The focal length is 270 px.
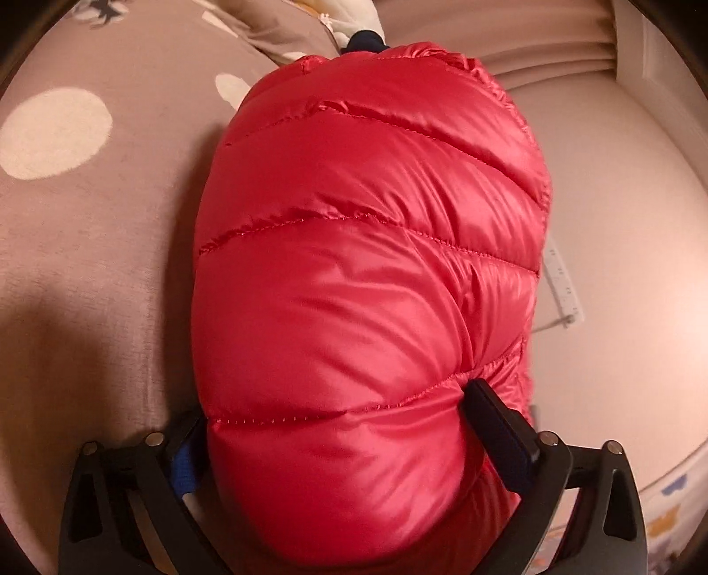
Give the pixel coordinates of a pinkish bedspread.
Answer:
[89, 266]

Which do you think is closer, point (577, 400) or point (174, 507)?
point (174, 507)

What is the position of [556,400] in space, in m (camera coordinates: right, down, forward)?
(0.745, 0.355, 0.754)

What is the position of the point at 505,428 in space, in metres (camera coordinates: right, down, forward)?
(0.049, 0.040, 0.072)

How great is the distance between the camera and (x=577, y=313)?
0.771 meters

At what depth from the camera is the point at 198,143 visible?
12.2 cm

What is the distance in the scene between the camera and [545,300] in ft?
2.782

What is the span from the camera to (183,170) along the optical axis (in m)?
0.109

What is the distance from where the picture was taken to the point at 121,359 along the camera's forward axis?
0.066m

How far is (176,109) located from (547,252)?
1155mm

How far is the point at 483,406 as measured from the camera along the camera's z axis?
8.2 cm

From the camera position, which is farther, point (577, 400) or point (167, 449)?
point (577, 400)

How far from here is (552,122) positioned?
2.870 ft

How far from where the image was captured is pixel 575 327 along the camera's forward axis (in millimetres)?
769

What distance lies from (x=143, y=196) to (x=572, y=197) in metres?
1.324

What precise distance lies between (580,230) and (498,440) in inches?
46.61

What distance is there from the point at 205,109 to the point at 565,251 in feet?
3.828
